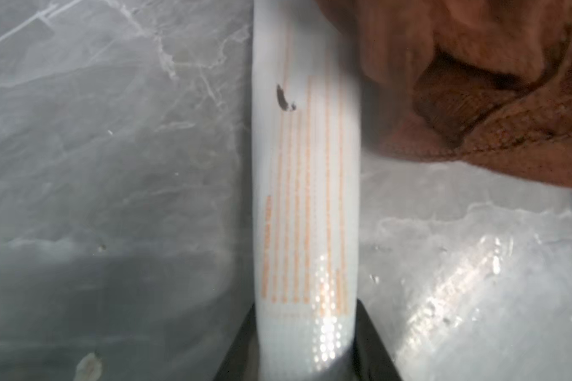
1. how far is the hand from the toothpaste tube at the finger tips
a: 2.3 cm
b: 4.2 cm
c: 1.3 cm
b
